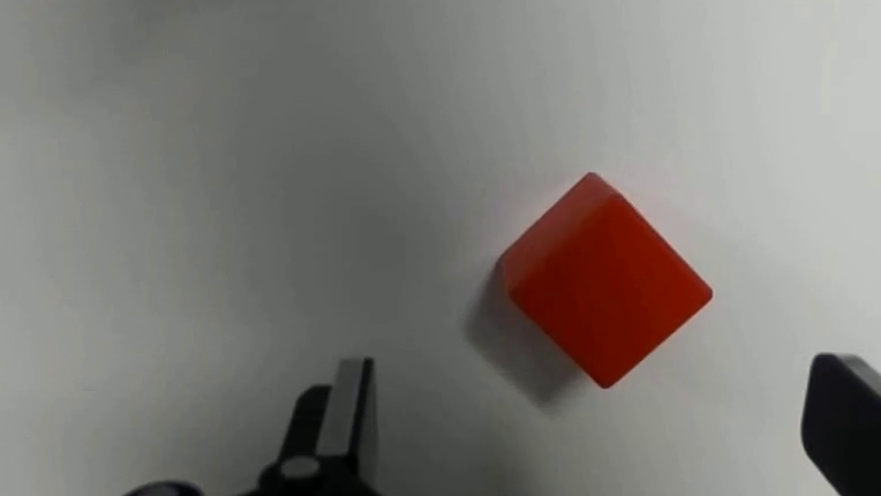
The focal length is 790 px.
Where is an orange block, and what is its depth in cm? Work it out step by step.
Pixel: (604, 285)
Edges: (547, 333), (654, 230)
Apparent size = √((654 - 547)² + (333 - 230)²) = 149 px
Physical size ≈ 4.9 cm
Distance from the camera = focal length × physical size / apparent size = 790 × 4.9 / 149 = 26.0 cm
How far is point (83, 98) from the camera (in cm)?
29.4
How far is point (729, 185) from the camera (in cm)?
29.9
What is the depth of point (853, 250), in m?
0.305
